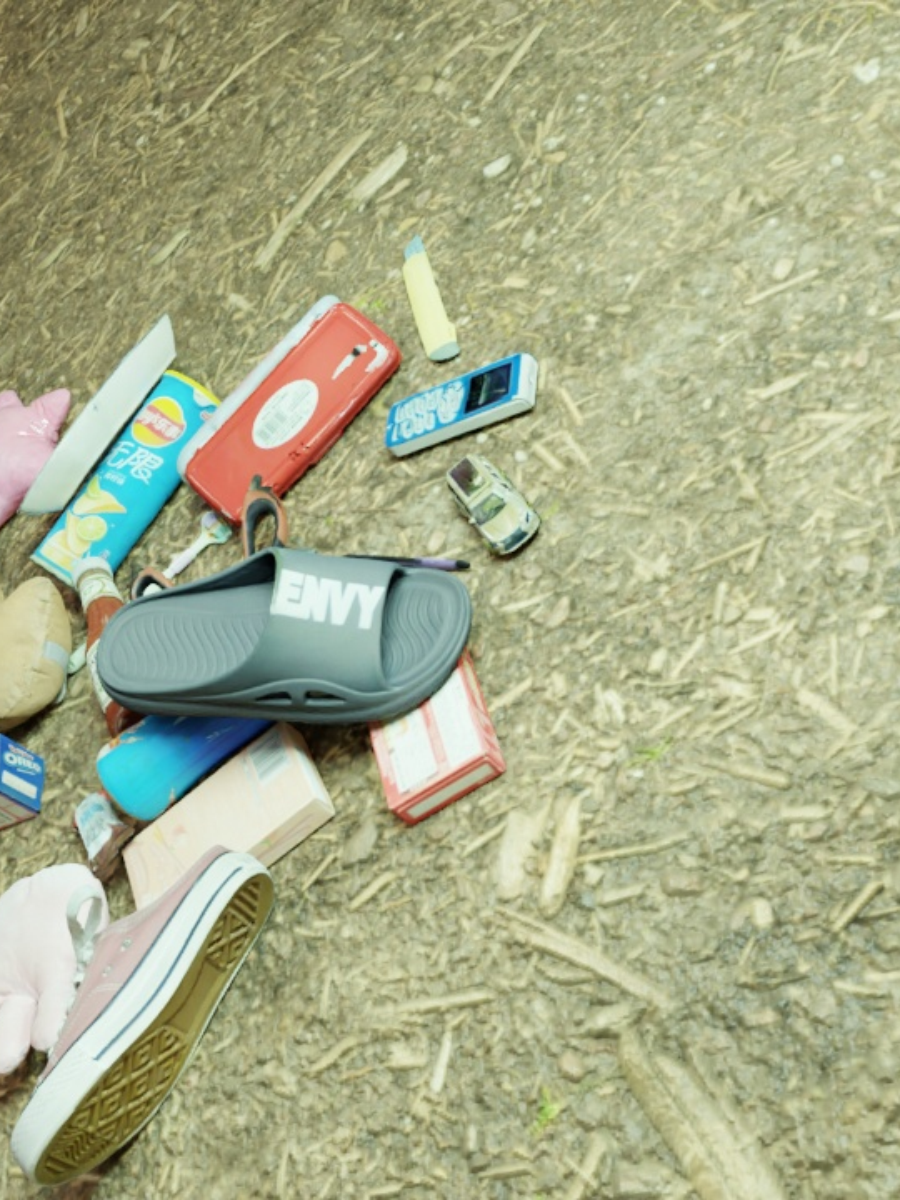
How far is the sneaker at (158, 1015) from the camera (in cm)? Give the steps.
Edges: (227, 849), (40, 1184)
Real span across the view ~ 24.6 cm
Apparent span = sqrt((227 - 40)**2 + (1184 - 849)**2) = 384 px
Focal length ~ 1530 px
Distance = focal length * real span / apparent span = 1530 * 24.6 / 384 = 98.0 cm
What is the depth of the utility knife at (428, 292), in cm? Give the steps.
Edges: (409, 241), (448, 360)
Real span across the view ~ 10.4 cm
Apparent span = sqrt((448 - 409)**2 + (360 - 241)**2) = 125 px
Distance = focal length * real span / apparent span = 1530 * 10.4 / 125 = 127.3 cm
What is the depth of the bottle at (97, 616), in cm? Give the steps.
Edges: (92, 557), (122, 732)
Real span across the view ~ 14.4 cm
Apparent span = sqrt((122 - 92)**2 + (732 - 557)**2) = 178 px
Distance = focal length * real span / apparent span = 1530 * 14.4 / 178 = 123.8 cm
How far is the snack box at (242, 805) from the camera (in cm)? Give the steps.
Edges: (136, 907), (316, 765)
Real span across the view ~ 15.9 cm
Apparent span = sqrt((316 - 136)**2 + (907 - 765)**2) = 229 px
Distance = focal length * real span / apparent span = 1530 * 15.9 / 229 = 106.2 cm
